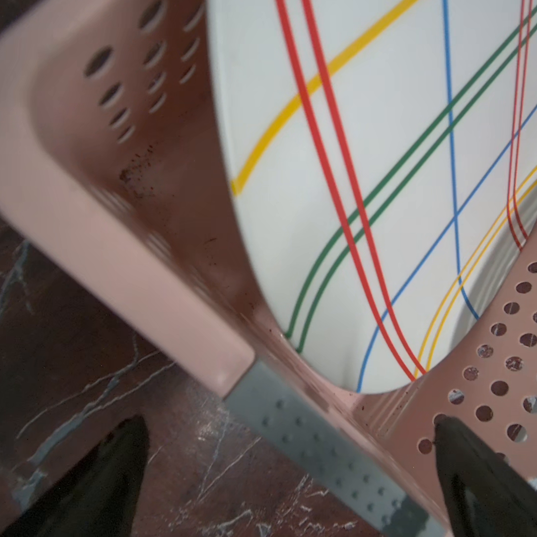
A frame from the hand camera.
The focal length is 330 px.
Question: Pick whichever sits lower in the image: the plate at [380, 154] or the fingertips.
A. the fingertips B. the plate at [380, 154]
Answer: A.

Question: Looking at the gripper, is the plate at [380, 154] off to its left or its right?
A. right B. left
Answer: A.

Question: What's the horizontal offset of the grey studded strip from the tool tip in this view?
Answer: 0.9cm to the right

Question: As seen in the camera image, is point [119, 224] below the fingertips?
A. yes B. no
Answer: B.

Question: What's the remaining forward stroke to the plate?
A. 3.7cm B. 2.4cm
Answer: A.

